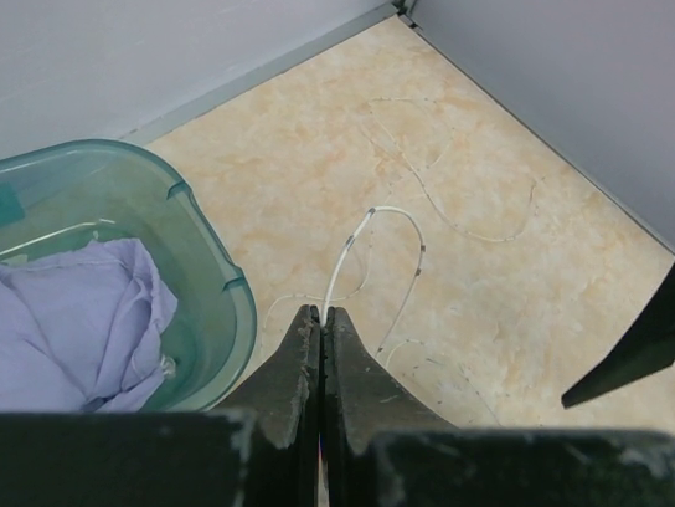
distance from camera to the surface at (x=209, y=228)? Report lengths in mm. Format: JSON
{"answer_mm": 447}
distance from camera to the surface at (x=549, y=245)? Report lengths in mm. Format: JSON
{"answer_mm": 657}
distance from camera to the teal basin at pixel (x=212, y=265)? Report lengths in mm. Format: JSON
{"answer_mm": 434}
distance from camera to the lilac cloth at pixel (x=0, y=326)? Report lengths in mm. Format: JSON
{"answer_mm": 346}
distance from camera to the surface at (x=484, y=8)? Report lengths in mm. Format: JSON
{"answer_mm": 779}
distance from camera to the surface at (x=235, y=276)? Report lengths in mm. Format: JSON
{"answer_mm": 426}
